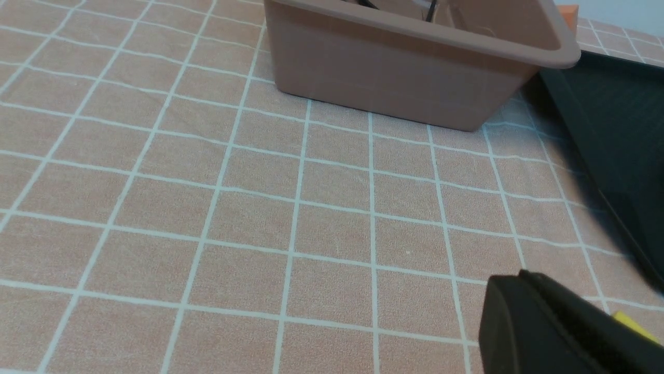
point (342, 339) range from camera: 0.233 m
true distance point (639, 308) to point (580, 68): 0.282 m
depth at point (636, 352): 0.083 m
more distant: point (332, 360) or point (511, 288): point (332, 360)
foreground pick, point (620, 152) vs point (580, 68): point (620, 152)
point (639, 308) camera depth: 0.291 m
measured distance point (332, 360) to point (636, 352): 0.161 m
